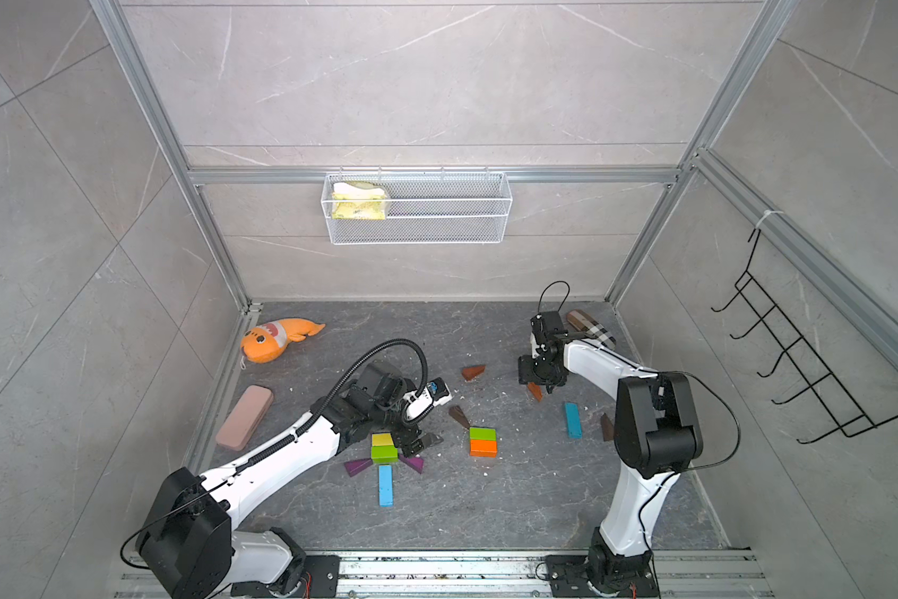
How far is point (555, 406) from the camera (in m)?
1.00
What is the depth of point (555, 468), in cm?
89.4
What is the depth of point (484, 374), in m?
1.05
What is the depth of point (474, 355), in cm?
110.1
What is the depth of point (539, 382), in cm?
90.1
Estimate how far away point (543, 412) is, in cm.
98.4
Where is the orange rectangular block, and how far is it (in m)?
(481, 448), 0.897 m
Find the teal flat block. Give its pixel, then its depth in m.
(573, 416), 0.965 m
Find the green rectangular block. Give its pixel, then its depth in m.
(379, 453), 0.889 m
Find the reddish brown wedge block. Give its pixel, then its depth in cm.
(469, 372), 104.0 cm
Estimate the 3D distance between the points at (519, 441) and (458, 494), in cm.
20.0
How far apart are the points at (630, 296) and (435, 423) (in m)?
0.77
